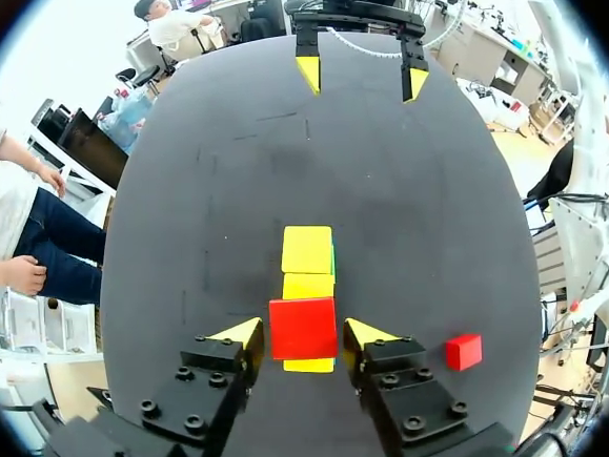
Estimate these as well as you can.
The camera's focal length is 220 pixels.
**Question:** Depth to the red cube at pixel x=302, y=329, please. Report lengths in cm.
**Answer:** That's 9.6 centimetres.

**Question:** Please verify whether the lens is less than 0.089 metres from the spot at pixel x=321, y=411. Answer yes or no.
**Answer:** no

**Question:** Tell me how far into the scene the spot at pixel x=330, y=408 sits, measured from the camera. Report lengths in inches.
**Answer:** Its depth is about 6.8 inches.

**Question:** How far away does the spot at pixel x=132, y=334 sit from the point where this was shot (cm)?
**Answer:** It's roughly 20.7 centimetres from the lens.

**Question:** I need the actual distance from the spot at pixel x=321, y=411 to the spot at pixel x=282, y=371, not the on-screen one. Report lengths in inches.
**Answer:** Around 2.5 inches, point to point.

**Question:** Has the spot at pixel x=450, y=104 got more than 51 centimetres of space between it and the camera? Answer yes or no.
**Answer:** no

